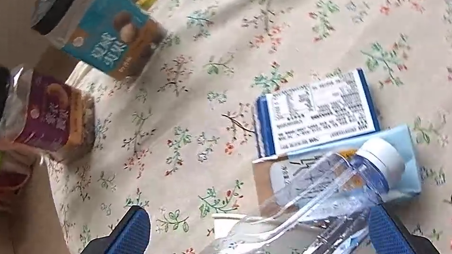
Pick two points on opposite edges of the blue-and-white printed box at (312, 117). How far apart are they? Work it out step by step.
Real size ≈ 10.0 cm
Endpoints: (256, 134), (372, 101)
Apparent size = √((372 - 256)² + (134 - 101)²) = 121 px
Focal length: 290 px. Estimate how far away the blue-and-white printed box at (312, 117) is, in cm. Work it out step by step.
Distance from the camera = focal length · real size / apparent size = 290 · 10.0 / 121 = 24.0 cm
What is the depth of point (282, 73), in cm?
27.1
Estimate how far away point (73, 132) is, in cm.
32.7
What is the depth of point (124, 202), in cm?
30.6
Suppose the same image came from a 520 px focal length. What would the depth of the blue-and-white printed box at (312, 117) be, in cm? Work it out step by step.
Distance from the camera = focal length · real size / apparent size = 520 · 10.0 / 121 = 43.0 cm
